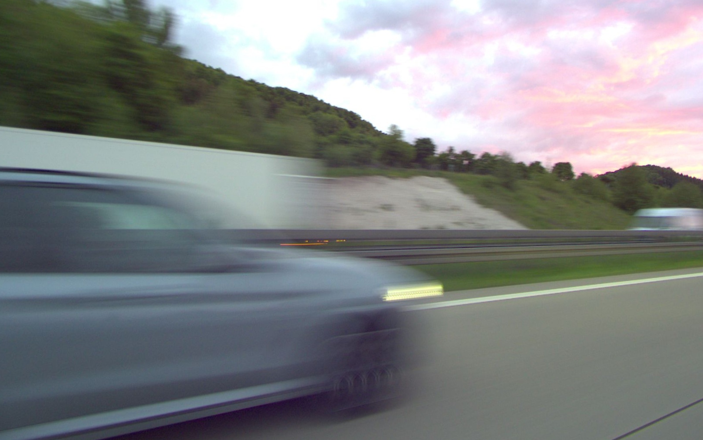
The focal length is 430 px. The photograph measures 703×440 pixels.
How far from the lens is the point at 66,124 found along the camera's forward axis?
36.1 metres

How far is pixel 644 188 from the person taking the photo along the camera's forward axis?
78.0 m

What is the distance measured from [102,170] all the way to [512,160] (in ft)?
220

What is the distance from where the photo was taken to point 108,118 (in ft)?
117

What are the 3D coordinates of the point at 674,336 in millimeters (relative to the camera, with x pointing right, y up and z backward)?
(4229, -1463, -5804)

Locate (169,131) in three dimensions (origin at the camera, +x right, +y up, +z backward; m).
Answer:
(-19.22, 8.92, -44.36)

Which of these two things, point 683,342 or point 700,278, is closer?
point 683,342

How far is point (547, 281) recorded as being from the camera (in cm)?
1044

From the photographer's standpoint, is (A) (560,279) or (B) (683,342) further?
(A) (560,279)

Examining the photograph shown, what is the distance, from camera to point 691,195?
80.2 metres

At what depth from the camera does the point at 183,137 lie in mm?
40430

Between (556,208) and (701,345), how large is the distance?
6044 cm

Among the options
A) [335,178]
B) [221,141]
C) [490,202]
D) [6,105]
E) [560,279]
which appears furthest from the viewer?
[490,202]

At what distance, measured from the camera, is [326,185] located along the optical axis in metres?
17.8

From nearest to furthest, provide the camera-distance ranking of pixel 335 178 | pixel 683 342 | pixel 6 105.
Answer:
pixel 683 342, pixel 335 178, pixel 6 105

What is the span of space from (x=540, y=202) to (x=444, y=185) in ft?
53.5

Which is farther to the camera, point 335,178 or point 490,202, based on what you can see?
point 490,202

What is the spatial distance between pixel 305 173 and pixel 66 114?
30.7 meters

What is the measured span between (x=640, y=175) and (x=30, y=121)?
90757mm

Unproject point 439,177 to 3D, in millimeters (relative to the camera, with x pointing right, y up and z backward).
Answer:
(13610, 6363, -66932)

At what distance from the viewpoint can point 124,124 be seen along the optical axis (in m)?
36.2

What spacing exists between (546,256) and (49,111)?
41788mm

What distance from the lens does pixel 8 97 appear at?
3489 cm
